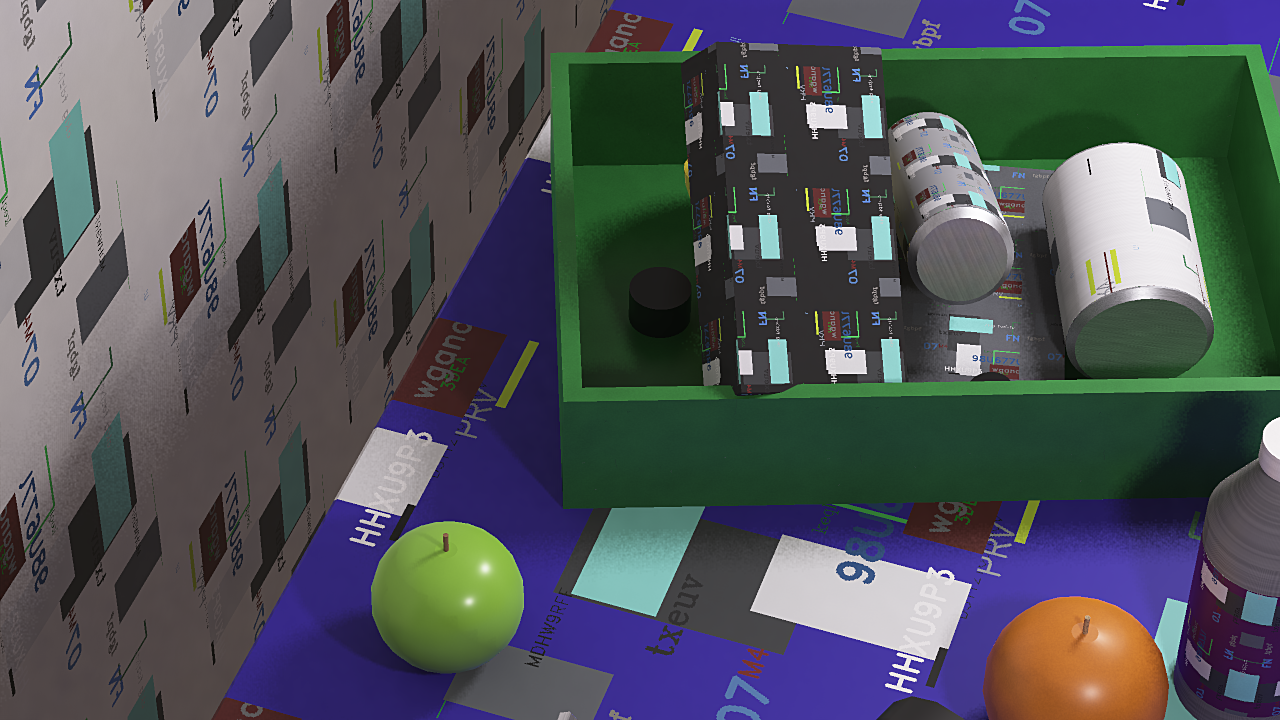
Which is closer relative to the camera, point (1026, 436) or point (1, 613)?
point (1026, 436)

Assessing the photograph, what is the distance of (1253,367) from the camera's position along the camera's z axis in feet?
5.70

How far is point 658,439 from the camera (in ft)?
5.35

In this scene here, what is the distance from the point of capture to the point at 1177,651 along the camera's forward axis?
1605mm

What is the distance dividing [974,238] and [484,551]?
29.5 centimetres

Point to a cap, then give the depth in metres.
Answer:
[660,302], 1.735 metres

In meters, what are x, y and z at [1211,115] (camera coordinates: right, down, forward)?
(0.310, -0.133, 1.833)

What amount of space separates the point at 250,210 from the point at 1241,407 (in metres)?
0.77

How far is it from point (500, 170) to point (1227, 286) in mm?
1025

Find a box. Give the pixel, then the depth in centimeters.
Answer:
(792, 216), 163.5 centimeters

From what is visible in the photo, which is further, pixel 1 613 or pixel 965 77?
pixel 1 613

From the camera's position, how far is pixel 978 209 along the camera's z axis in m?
1.65

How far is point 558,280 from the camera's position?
1.68 metres

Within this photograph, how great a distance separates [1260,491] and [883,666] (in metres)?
0.21

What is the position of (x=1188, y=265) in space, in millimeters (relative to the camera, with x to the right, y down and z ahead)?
(273, -47, 1683)

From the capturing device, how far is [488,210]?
270.4 cm

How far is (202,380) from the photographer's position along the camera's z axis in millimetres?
2162

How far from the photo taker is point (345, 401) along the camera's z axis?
246.4 cm

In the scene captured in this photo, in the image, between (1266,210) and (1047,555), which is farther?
(1266,210)
